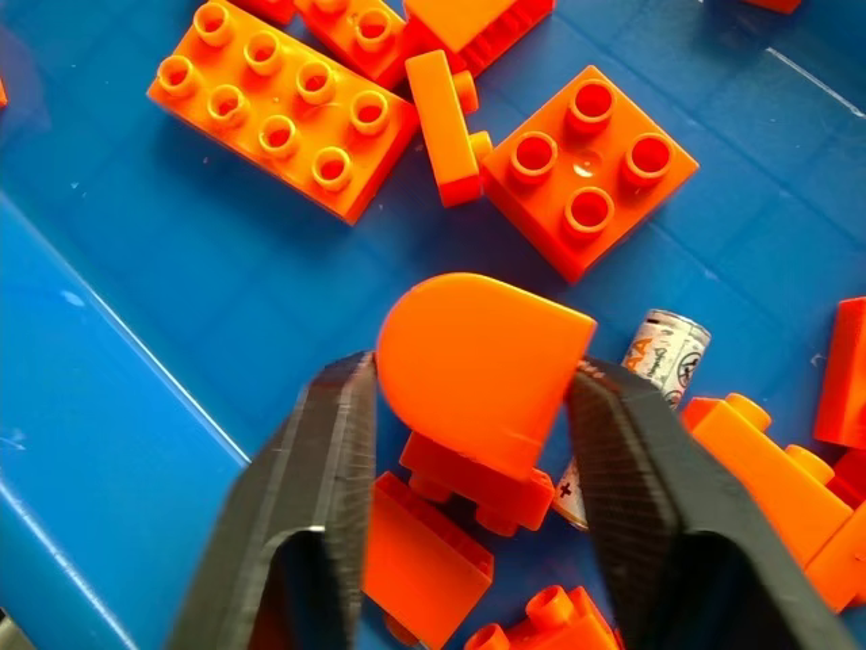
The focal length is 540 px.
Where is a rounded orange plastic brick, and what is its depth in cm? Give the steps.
Location: (476, 366)
Edges: (384, 324), (560, 402)
Apparent size = √((560 - 384)² + (402 - 324)²) = 193 px
Physical size ≈ 3.3 cm
Depth = focal length · physical size / apparent size = 540 · 3.3 / 193 = 9.2 cm
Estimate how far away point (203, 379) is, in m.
0.13
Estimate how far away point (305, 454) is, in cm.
6.7
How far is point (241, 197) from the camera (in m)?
0.14
